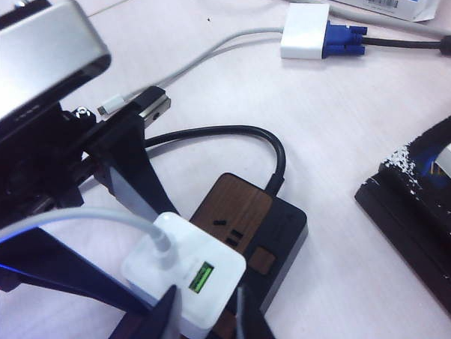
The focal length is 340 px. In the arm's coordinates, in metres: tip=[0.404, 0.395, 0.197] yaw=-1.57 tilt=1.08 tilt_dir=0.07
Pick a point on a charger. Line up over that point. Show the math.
Charger: at (185, 280)
Where the gripper would land: (261, 331)
Offset right in the image ≈ -0.025 m
Offset up in the image ≈ 0.013 m
Image right, in the arm's axes = (cos(yaw), sin(yaw)) = (cos(-1.57), sin(-1.57)) = (0.001, -1.000)
Image up, in the arm's axes = (-sin(yaw), cos(yaw)) = (1.000, 0.001)
Move = offset right × image right + offset up × image up = -0.025 × (0.001, -1.000) + 0.013 × (1.000, 0.001) = (0.013, 0.025) m
New position = tip + move = (0.404, 0.395) + (0.013, 0.025) = (0.417, 0.420) m
Distance to move = √(0.013² + 0.025²) = 0.028 m
Lined up before the move (within 0.02 m)? 0.028 ≥ 0.02, so no
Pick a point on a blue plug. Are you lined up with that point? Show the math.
Blue plug: at (341, 40)
Where the gripper would land: (261, 331)
Offset right in the image ≈ 0.079 m
Offset up in the image ≈ 0.237 m
Image right, in the arm's axes = (cos(yaw), sin(yaw)) = (cos(-1.57), sin(-1.57)) = (0.001, -1.000)
Image up, in the arm's axes = (-sin(yaw), cos(yaw)) = (1.000, 0.001)
Move = offset right × image right + offset up × image up = 0.079 × (0.001, -1.000) + 0.237 × (1.000, 0.001) = (0.237, -0.079) m
New position = tip + move = (0.404, 0.395) + (0.237, -0.079) = (0.641, 0.316) m
Distance to move = √(0.237² + (-0.079)²) = 0.250 m
Lined up (within 0.02 m)? 0.250 ≥ 0.02, so no
